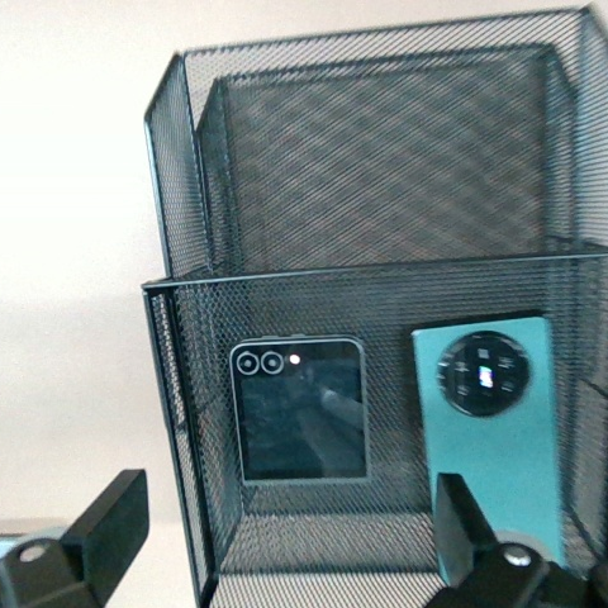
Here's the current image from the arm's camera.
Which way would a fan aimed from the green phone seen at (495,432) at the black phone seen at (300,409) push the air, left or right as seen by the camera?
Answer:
Left.
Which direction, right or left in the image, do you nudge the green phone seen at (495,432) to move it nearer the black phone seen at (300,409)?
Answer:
Left.
